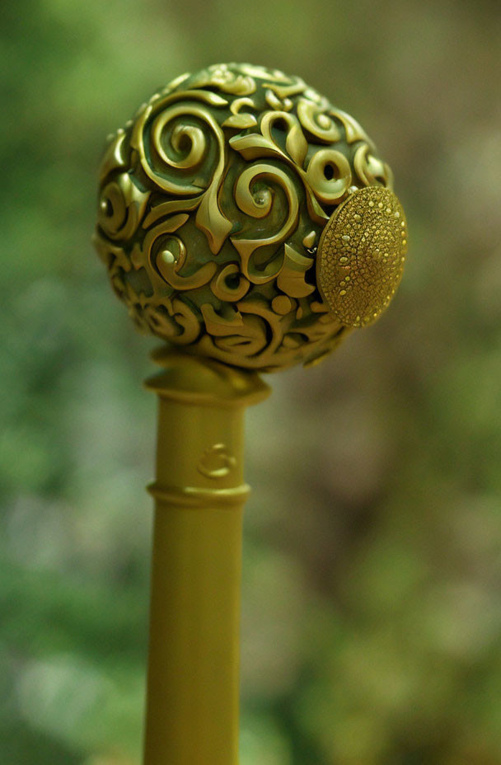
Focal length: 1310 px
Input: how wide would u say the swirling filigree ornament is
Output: 7.4 cm
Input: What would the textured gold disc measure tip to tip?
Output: 3.3 cm
